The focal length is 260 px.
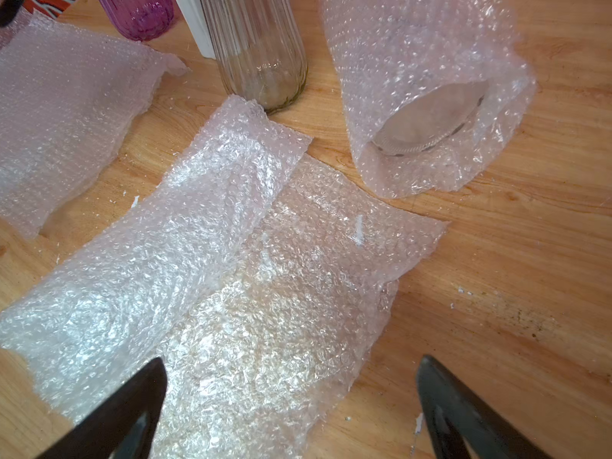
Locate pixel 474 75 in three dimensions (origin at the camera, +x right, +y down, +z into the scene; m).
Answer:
(0.107, -0.092, 0.169)

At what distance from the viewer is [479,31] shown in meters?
0.18

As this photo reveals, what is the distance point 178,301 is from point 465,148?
0.28 metres

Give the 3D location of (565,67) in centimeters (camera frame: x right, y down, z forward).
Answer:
(27.5, -16.1, 28.5)

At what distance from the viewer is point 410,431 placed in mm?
182

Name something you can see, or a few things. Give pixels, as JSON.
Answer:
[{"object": "upright clear glass vase", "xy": [259, 52]}]

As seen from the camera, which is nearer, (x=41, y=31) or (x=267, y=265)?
(x=267, y=265)

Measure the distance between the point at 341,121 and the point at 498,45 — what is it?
0.506 ft

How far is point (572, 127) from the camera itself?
25.6 centimetres

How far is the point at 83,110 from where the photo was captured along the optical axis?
354 millimetres

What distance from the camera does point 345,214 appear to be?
24.9 cm

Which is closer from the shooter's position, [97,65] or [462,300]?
[462,300]

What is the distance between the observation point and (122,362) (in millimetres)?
221

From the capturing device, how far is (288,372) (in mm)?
204

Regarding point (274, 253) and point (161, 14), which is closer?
point (274, 253)

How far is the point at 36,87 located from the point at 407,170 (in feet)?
1.87

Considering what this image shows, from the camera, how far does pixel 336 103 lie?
0.31 metres

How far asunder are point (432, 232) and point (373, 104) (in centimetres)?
11.5
